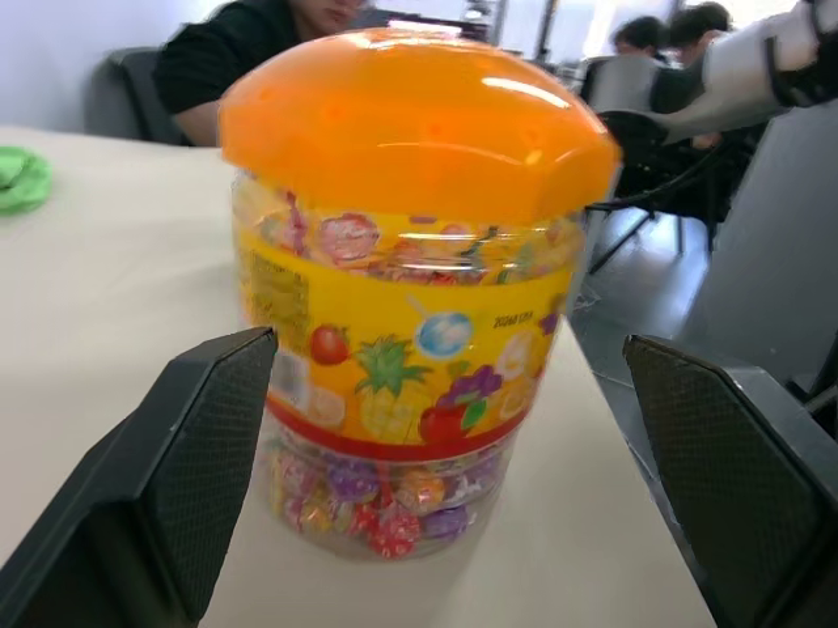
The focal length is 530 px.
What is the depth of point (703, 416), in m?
0.08
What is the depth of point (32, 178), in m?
0.54
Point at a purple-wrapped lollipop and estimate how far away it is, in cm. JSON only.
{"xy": [447, 523], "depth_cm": 22.0}
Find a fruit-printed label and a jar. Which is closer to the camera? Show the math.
Fruit-printed label: pixel (394, 369), depth ≈ 15.9 cm
Jar: pixel (420, 170), depth ≈ 13.0 cm
Compare the depths: 13.0 < 15.9
Closer: jar
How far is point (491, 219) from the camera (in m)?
0.14
